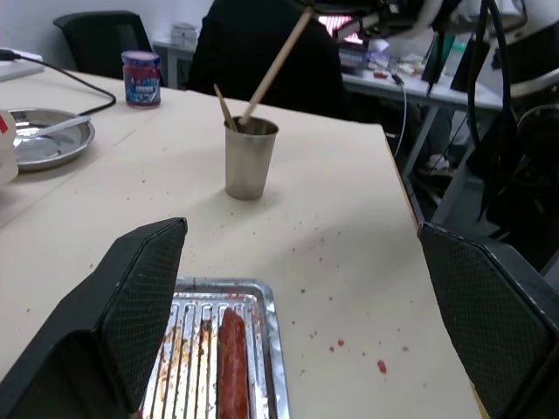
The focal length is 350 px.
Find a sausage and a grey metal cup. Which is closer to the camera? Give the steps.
Sausage: at (231, 370), depth ≈ 21.7 cm
Grey metal cup: at (249, 147), depth ≈ 37.0 cm
Compare the depths: 21.7 < 37.0
Answer: sausage
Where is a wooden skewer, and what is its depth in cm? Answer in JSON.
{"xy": [228, 117], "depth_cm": 38.2}
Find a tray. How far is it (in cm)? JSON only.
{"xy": [181, 392], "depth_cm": 21.5}
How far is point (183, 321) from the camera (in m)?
0.256
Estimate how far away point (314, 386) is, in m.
0.234
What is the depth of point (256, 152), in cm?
37.6
